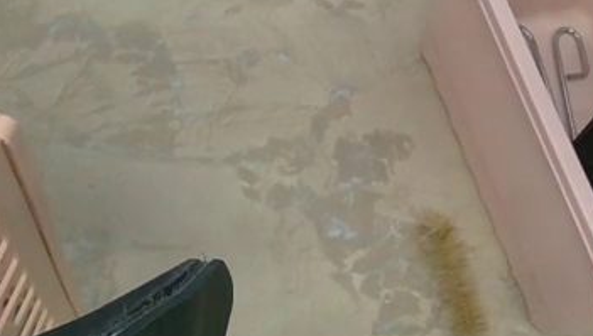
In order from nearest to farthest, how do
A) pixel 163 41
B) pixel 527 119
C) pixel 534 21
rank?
pixel 527 119 < pixel 163 41 < pixel 534 21

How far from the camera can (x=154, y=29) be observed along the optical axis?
0.519 meters

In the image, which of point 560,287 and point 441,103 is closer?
point 560,287

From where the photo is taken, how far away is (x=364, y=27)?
1.807 ft

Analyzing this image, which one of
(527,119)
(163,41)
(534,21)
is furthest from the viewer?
(534,21)

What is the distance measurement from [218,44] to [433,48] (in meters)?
0.151

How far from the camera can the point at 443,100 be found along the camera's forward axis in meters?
0.533

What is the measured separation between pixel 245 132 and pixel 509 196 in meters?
0.181

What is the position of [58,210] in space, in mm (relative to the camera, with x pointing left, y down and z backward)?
(135, 24, -464)

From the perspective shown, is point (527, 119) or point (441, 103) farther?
point (441, 103)

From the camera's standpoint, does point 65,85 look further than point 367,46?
No

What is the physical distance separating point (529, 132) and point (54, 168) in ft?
0.931

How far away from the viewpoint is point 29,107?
485 millimetres

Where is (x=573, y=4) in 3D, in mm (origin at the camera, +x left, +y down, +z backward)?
(-231, -138, -574)

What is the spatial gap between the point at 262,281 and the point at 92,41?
0.193 m

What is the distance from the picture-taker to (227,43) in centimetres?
52.5

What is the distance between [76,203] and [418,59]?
0.841 ft

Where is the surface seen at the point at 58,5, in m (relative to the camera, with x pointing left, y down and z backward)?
(0.151, -0.107, -0.514)

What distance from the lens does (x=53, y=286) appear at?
1.023 ft

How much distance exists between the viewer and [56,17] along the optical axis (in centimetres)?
51.0

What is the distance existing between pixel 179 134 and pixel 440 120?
18.4cm

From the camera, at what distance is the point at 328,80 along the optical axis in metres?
0.528

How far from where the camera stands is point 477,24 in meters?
0.429
